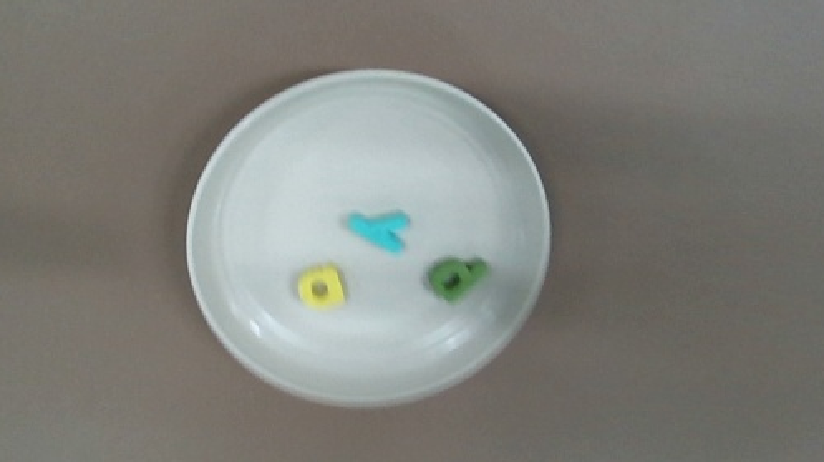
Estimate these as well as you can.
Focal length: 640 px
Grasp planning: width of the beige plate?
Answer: 19.8 centimeters.
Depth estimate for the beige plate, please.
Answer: 34.3 centimeters.
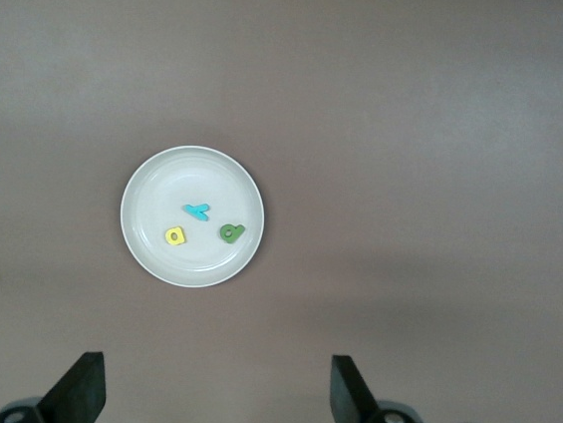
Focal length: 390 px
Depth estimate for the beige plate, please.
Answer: 55.8 centimeters.
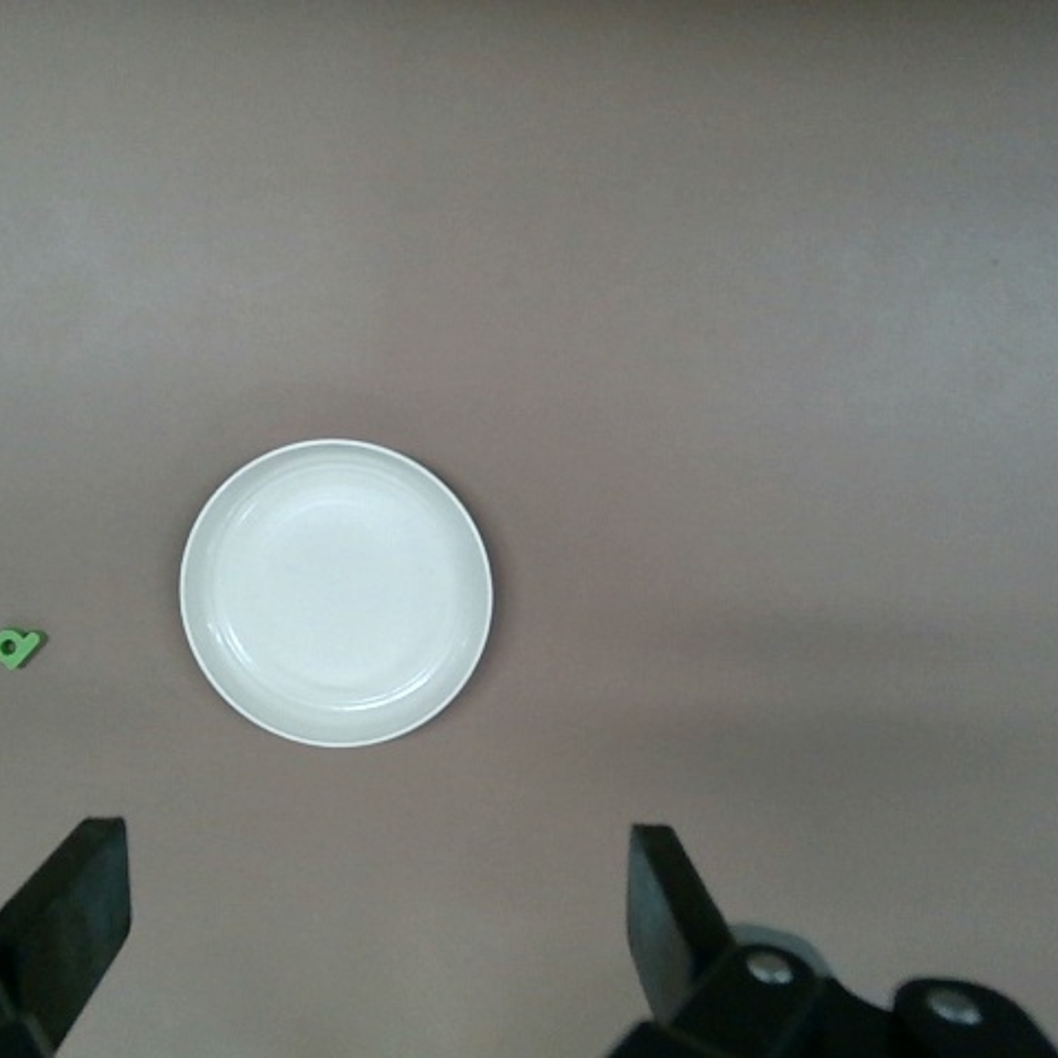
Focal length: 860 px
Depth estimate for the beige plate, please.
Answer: 56.1 centimeters.
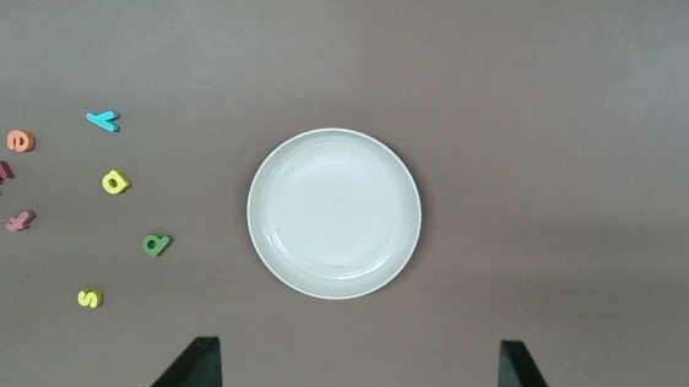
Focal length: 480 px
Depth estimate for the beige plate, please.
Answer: 56.0 centimeters.
